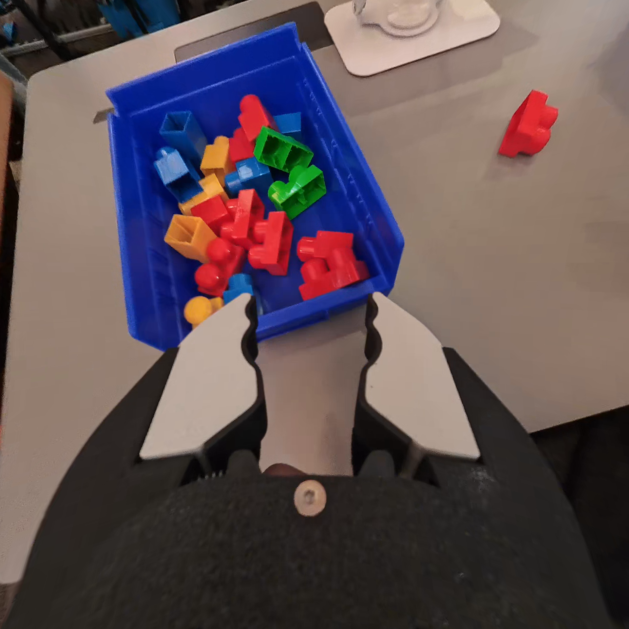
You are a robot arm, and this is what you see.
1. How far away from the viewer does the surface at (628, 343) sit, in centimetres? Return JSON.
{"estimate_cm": 24.8}
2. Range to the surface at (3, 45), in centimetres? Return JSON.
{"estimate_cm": 174.8}
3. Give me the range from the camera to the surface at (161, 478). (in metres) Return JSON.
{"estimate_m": 0.056}
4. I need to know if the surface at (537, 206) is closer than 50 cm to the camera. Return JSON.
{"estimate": true}
